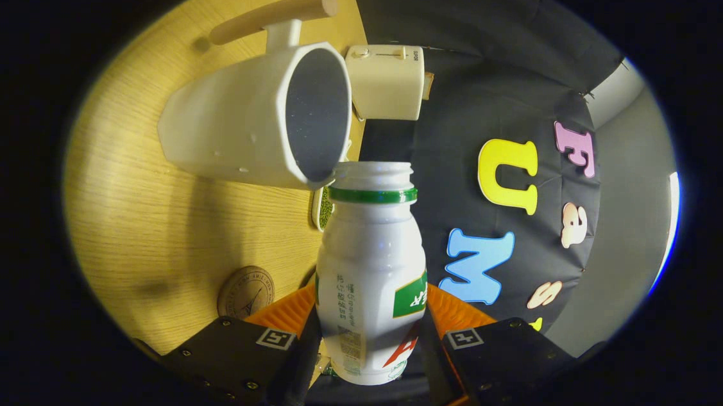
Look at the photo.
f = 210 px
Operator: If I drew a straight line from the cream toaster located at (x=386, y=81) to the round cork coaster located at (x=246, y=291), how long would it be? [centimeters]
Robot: ~43.0 centimetres
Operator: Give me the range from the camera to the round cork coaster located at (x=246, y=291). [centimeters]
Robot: ~17.4 centimetres
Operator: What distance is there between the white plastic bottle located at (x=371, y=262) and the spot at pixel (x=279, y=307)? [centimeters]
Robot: ~6.8 centimetres
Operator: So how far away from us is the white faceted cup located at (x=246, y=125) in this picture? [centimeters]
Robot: ~6.3 centimetres
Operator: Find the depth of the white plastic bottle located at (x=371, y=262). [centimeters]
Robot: ~7.9 centimetres
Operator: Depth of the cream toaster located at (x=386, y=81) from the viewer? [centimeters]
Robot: ~33.1 centimetres
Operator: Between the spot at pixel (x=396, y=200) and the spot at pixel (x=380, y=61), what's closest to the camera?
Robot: the spot at pixel (x=396, y=200)
